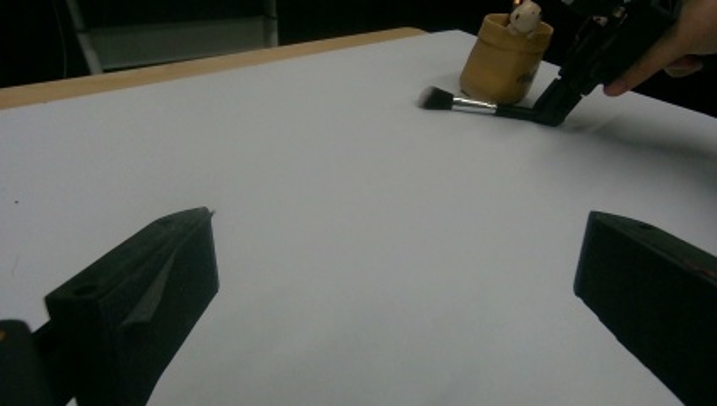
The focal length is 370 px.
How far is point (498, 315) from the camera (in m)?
0.196
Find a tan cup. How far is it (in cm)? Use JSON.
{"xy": [506, 54], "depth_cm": 37.0}
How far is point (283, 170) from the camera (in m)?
0.276
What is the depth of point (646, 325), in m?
0.071
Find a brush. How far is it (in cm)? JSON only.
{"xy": [437, 98], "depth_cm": 38.3}
